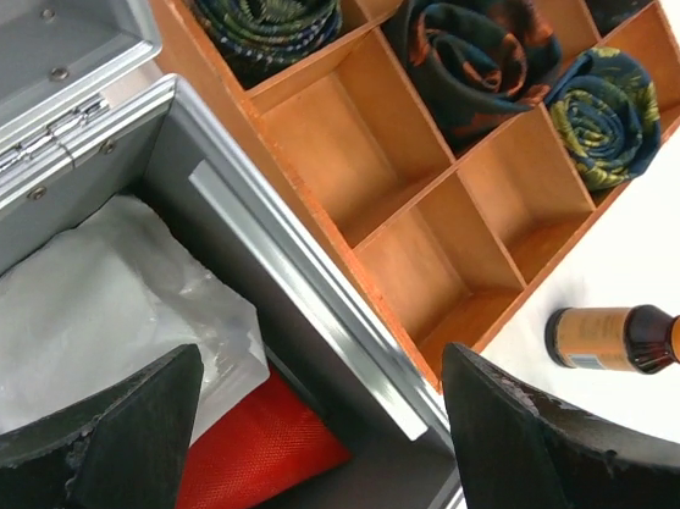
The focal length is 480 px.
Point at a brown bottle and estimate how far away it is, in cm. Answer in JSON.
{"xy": [640, 338], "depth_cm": 28.8}
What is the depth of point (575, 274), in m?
0.364
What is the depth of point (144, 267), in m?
0.158
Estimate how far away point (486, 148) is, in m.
0.327
